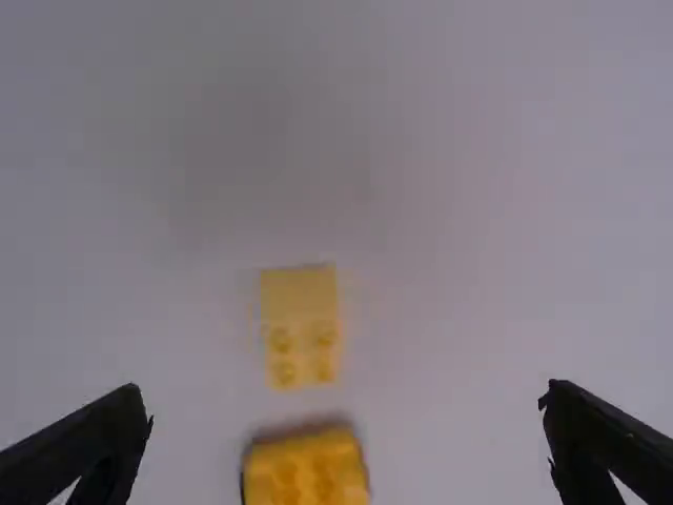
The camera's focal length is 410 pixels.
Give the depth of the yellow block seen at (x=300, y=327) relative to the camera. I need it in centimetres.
~16.7 cm

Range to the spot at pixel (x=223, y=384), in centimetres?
~19.0 cm

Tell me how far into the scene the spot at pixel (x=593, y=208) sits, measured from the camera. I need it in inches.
~7.9 in

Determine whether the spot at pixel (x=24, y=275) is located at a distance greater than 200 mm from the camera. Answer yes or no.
No

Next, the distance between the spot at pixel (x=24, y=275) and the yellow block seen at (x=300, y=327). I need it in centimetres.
~10.8 cm

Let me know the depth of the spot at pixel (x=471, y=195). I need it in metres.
~0.184 m

